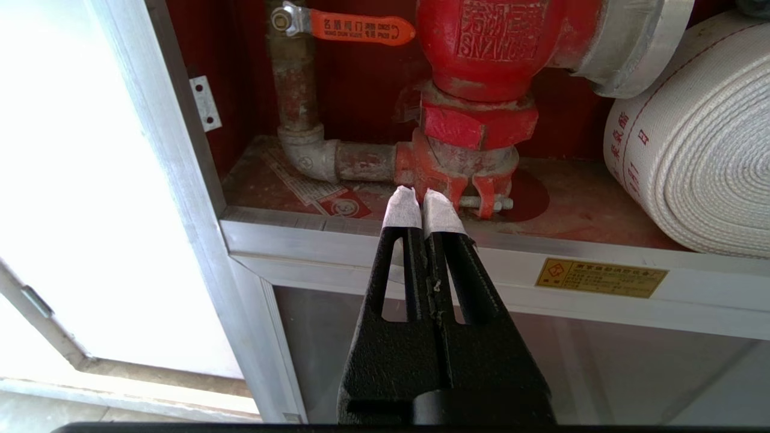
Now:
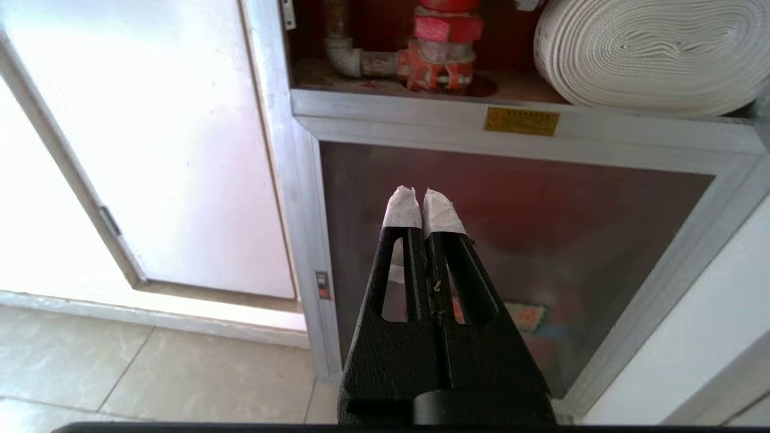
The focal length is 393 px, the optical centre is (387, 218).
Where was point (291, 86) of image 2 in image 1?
[221, 215]
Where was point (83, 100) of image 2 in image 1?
out of view
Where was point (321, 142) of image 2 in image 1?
[276, 287]
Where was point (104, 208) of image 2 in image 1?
[29, 288]
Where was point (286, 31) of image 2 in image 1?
[204, 134]
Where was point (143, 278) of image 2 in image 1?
[90, 356]
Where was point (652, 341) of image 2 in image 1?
out of view
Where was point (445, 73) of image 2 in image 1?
[473, 193]
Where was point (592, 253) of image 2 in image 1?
[676, 418]
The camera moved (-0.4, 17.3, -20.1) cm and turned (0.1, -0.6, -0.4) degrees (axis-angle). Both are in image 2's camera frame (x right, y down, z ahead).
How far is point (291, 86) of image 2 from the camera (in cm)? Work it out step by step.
Same point in image 1: (221, 215)
Lens distortion: small
With the camera's turn undone = (221, 215) rotated by (-0.1, 0.6, 0.4) degrees = (226, 215)
Shift in y = 215 - 86 = 129 px
Pixels from centre = 215 - 218 = -3 px
Depth = (focal length * move down - pixels from centre * move ahead) / shift = (393 * 17.3 - (-3) * (-20.1)) / 129 = (6798.9 - 60.3) / 129 = 6738.6 / 129 = 52.2 cm
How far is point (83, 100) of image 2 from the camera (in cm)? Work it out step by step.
Same point in image 1: out of view, so can't triangulate
Depth by eye ~ 83.7 cm
